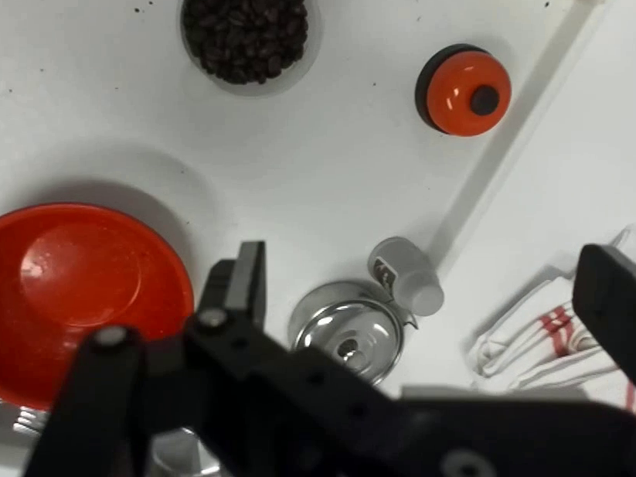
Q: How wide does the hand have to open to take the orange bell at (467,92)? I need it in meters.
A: Roughly 0.060 meters.
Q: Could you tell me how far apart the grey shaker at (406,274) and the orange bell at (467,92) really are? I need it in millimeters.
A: About 145 millimeters.
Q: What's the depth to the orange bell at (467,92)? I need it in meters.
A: 0.404 meters from the camera.
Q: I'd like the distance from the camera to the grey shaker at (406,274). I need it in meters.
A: Its depth is about 0.442 meters.
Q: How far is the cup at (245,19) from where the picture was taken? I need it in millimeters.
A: About 361 millimeters from the camera.
